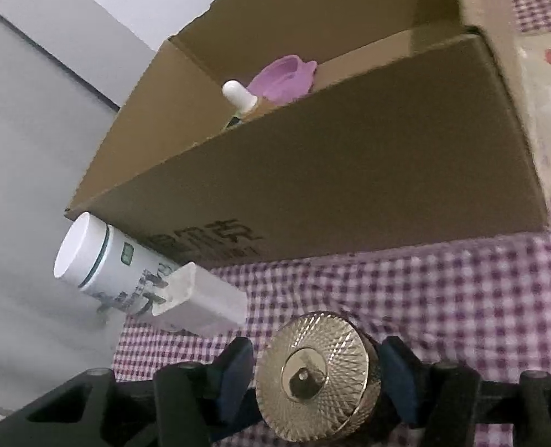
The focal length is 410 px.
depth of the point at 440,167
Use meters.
0.149 m

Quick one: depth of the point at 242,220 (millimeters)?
238 mm

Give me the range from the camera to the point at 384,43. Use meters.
0.325 m

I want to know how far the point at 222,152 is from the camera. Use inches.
7.0 in

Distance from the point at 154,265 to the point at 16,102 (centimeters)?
111.8 cm

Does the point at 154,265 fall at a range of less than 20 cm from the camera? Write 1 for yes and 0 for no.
0

